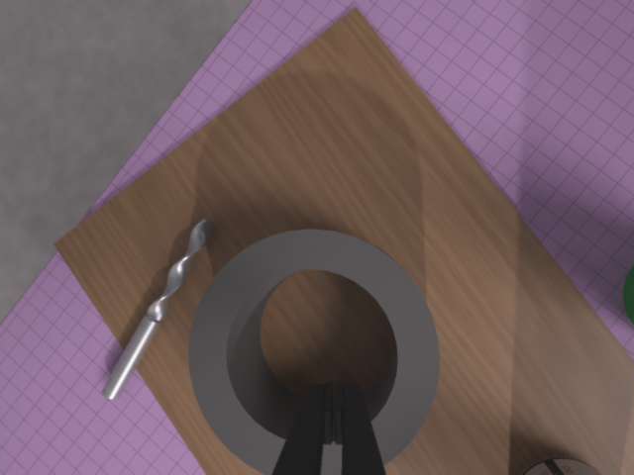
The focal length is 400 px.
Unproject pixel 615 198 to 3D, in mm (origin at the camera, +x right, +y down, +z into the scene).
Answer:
(159, -21, 201)

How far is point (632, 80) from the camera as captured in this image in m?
0.201

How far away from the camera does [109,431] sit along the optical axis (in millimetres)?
247

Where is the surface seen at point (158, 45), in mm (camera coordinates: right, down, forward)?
(-461, -568, 1227)

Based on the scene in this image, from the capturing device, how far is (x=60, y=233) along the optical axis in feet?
4.141

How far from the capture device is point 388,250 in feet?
0.718

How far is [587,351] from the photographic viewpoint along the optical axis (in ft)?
0.652

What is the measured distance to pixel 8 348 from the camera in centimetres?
26.0

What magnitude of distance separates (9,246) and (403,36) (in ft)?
4.752

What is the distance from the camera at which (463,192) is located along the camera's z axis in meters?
0.213

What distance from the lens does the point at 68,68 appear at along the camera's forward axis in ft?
4.184

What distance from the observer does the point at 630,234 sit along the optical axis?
19.9 centimetres

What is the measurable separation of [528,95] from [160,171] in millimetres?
212

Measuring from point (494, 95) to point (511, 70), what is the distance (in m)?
0.016

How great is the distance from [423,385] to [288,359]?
0.085 m

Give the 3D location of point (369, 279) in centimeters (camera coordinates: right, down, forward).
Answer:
(2.3, 1.8, 17.3)

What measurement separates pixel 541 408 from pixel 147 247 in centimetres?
23.6
